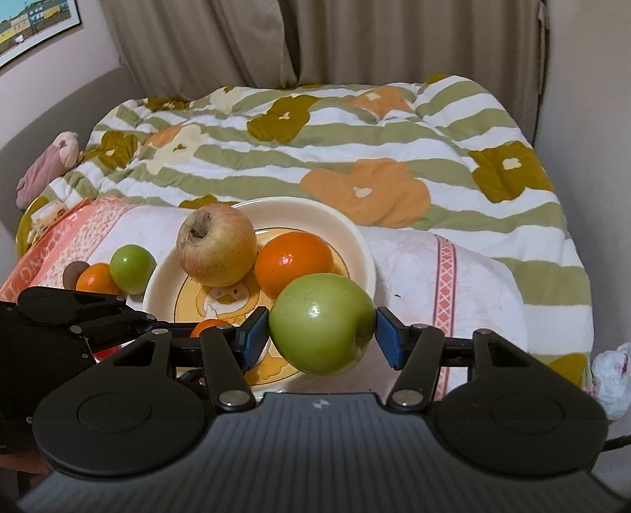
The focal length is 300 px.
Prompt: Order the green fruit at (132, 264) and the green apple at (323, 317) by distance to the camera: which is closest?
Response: the green apple

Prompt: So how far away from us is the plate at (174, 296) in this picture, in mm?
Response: 253 millimeters

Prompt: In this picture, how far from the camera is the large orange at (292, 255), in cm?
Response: 21 centimeters

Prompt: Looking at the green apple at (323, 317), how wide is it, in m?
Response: 0.05 meters

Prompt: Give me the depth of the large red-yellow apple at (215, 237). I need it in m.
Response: 0.22 meters

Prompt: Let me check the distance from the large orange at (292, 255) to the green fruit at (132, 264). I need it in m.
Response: 0.17 meters

